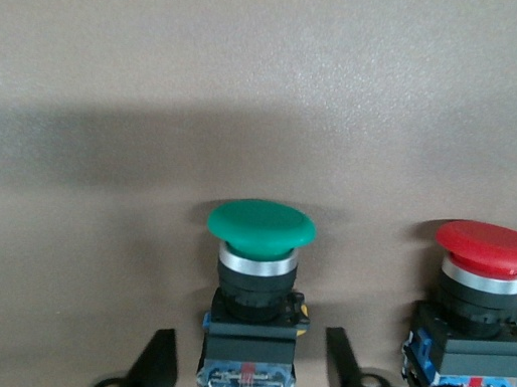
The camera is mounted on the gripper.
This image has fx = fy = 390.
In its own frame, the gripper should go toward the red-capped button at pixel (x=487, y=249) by 85 millimetres right and 46 millimetres up.
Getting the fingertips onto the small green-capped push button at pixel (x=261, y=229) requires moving 6 millimetres right, 54 millimetres up and 26 millimetres back.
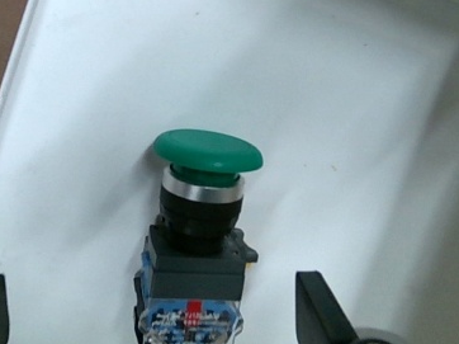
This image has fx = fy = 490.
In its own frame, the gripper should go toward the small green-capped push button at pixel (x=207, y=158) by 18 millimetres right and 43 millimetres up.
